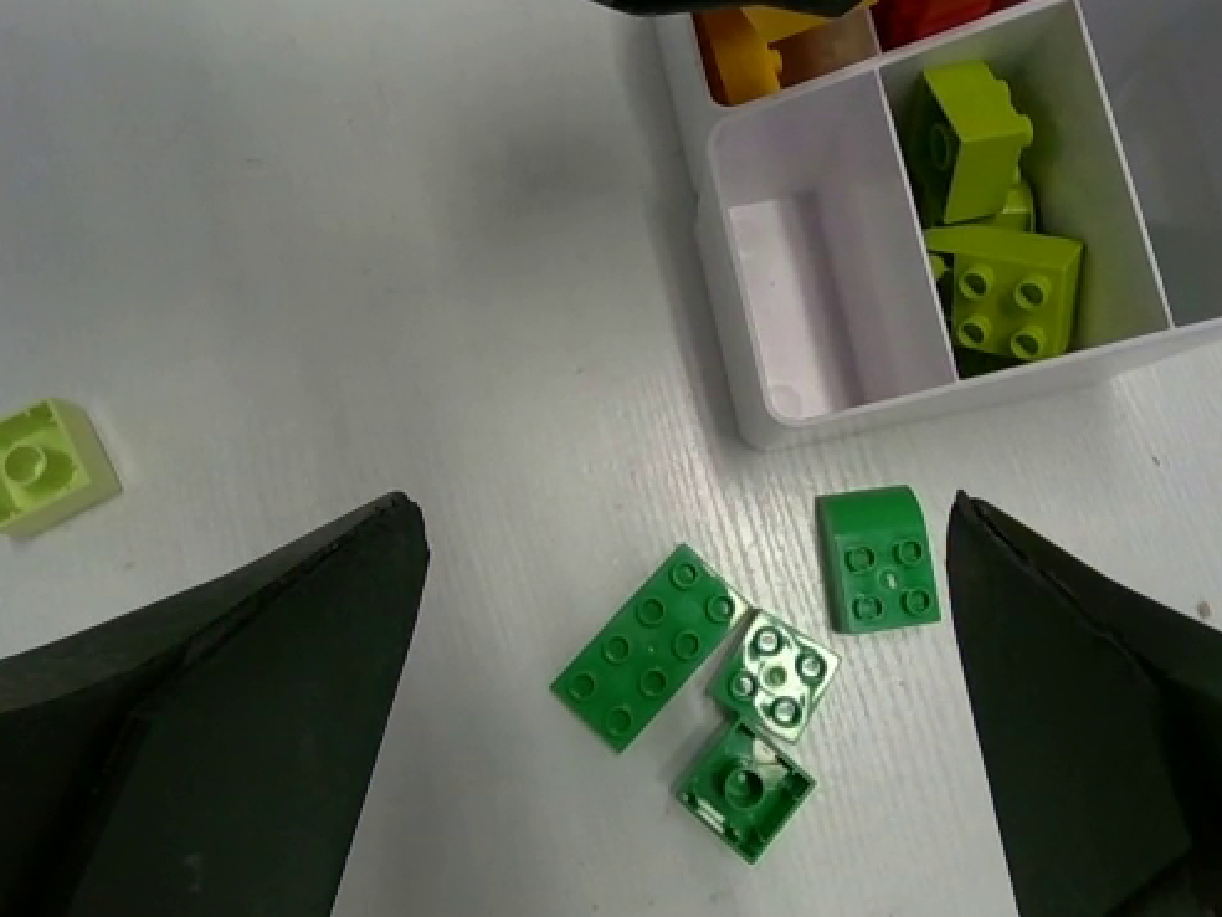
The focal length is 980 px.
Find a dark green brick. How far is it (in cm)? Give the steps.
Pixel: (651, 647)
Opposite edges: (585, 720), (716, 577)
Size in the image = sqrt((716 - 585)^2 + (720 - 577)^2) = 194 px
Actual size: about 6.2 cm
Distance = focal length * actual size / size in the image = 980 * 6.2 / 194 = 31.3 cm
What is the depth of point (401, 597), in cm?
14.0
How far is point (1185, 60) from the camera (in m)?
0.283
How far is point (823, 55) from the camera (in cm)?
30.9
